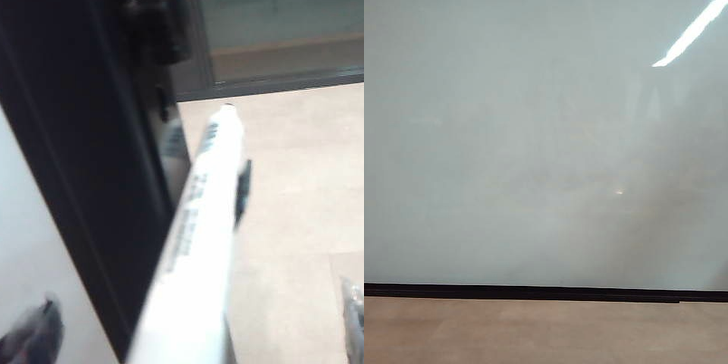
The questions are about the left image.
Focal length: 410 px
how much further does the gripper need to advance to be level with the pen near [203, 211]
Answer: 0.9 centimetres
